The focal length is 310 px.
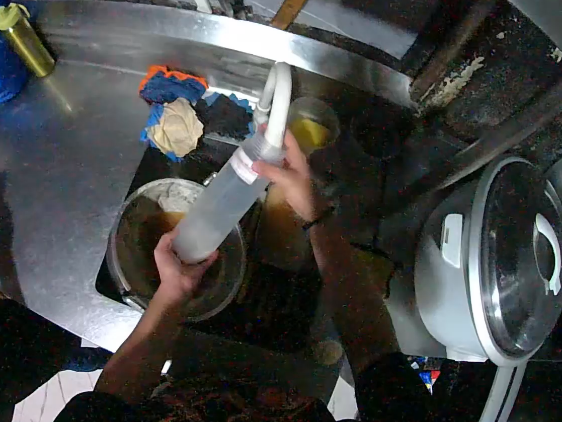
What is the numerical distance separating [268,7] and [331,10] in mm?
120

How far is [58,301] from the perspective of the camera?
1.638 feet

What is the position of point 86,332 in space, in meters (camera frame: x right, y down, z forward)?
(-0.377, 0.263, 0.506)

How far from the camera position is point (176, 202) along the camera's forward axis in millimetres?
643

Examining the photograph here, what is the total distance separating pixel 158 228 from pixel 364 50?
585 mm

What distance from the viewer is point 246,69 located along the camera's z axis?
617 mm

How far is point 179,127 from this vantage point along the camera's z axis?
643 millimetres

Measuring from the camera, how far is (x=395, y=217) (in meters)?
0.665

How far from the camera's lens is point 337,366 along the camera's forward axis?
2.152 feet

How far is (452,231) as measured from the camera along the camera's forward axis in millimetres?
499

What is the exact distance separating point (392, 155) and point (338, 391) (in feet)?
1.919

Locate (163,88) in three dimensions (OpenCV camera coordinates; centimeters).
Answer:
(-26.9, -28.7, 64.3)

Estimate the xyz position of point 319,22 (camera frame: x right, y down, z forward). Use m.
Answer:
(0.091, -0.350, 0.508)

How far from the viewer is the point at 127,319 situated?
0.530 meters

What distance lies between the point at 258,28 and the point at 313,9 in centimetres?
11.8

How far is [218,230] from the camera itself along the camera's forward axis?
512 mm
